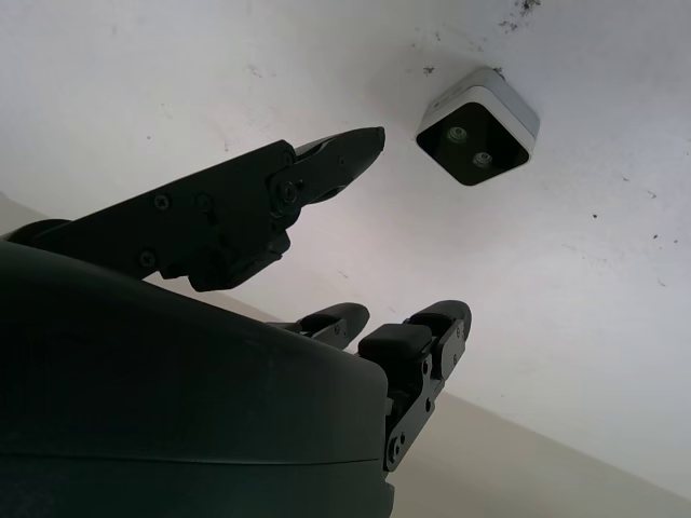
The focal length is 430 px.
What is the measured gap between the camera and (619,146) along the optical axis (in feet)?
0.624

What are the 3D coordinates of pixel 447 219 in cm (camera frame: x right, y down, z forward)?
(6.3, -2.7, 28.6)

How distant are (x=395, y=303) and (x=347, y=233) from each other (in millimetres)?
117

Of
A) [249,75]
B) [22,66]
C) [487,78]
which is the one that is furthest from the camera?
[22,66]

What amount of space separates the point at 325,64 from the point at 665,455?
61.5 cm

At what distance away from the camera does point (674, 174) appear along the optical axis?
0.628 ft

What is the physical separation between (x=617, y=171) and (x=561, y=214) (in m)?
0.043

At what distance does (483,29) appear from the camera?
0.171 metres

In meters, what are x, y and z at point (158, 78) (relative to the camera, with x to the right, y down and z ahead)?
(-0.132, -0.122, 0.282)

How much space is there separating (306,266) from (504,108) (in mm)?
294

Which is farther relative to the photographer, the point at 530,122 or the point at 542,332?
the point at 542,332

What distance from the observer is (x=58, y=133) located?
42.1 cm

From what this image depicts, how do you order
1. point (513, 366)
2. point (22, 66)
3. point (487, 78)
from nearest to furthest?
1. point (487, 78)
2. point (22, 66)
3. point (513, 366)

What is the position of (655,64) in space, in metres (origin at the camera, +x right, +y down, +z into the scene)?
(0.112, -0.073, 0.156)

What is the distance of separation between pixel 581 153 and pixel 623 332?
19.0cm

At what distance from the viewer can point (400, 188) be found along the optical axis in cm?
27.6

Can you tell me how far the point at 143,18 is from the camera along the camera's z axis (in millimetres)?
242

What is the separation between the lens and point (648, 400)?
415 millimetres

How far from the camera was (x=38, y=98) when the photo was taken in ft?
1.247

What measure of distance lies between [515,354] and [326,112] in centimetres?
31.9

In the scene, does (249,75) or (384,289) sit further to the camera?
(384,289)

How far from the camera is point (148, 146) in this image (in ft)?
1.195
